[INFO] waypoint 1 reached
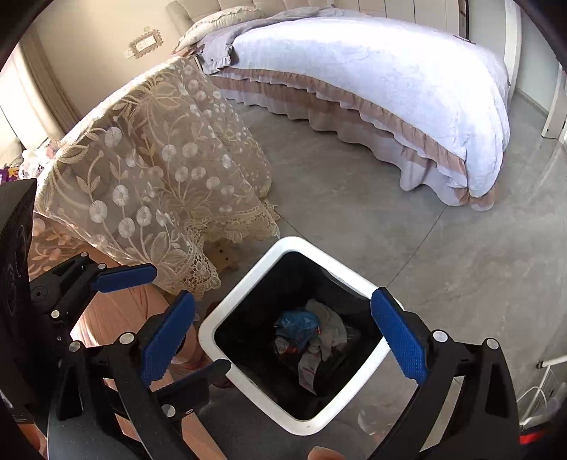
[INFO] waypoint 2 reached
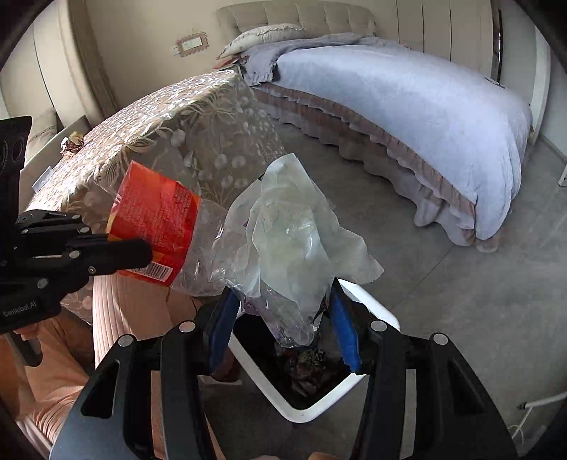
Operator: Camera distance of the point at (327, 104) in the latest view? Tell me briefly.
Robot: Estimated at 837 mm.
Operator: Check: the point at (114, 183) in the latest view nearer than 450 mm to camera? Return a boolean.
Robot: true
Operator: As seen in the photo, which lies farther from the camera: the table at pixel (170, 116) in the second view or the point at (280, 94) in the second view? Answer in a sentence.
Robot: The point at (280, 94) in the second view lies farther out.
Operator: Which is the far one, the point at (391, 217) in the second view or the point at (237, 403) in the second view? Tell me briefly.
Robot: the point at (391, 217) in the second view
